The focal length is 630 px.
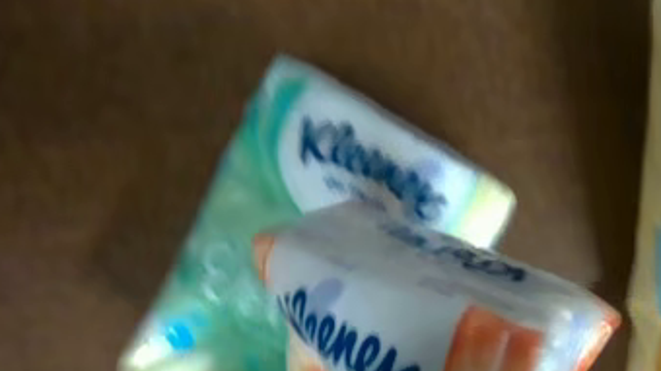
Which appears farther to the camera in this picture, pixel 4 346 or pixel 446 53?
pixel 4 346

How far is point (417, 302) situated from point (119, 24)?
0.105 metres

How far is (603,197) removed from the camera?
140 millimetres

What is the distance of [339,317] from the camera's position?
0.091 m

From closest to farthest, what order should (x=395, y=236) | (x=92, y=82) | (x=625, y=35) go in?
(x=395, y=236), (x=625, y=35), (x=92, y=82)

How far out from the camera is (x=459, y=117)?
144mm

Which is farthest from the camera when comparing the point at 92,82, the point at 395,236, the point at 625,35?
the point at 92,82

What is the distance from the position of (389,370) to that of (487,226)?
0.158ft

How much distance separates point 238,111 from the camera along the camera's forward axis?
6.01 inches

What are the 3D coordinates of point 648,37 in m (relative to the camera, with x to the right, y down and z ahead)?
(0.072, -0.034, 0.135)

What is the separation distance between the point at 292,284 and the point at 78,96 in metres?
0.084

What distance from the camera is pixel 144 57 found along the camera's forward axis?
0.508ft

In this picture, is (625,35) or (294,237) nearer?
(294,237)

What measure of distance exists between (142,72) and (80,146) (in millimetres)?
23

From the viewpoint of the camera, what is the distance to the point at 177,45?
153 millimetres

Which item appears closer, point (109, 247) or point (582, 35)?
point (582, 35)

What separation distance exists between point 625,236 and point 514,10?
58 millimetres

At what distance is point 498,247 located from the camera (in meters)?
0.146

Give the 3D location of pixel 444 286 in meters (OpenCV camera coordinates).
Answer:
(0.016, 0.014, 0.085)

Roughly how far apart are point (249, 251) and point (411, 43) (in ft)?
0.193

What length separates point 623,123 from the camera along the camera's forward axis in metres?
0.138

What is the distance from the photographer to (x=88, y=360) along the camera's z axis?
0.165 m

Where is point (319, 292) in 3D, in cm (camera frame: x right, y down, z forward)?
(-0.1, 1.6, 9.5)
